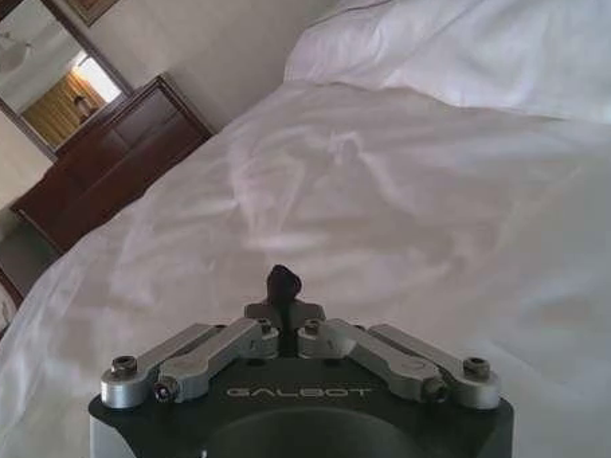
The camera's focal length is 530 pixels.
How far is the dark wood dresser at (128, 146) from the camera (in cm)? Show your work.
Actual size ≈ 115.1 cm
Edges: (34, 226), (183, 101)
Size in pixels = √((183 - 34)² + (226 - 101)²) = 194 px
Depth = focal length × actual size / size in pixels = 530 × 115.1 / 194 = 314.4 cm
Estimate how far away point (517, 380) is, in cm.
23.4
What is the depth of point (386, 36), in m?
0.785
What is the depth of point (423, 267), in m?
0.363
